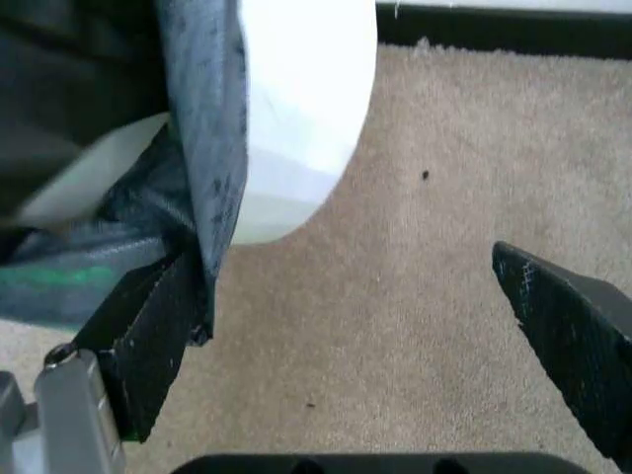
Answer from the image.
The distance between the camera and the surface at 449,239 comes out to 39 cm.
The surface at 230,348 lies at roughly 38 cm from the camera.
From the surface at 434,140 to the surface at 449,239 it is 12 cm.
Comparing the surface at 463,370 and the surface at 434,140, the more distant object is the surface at 434,140.
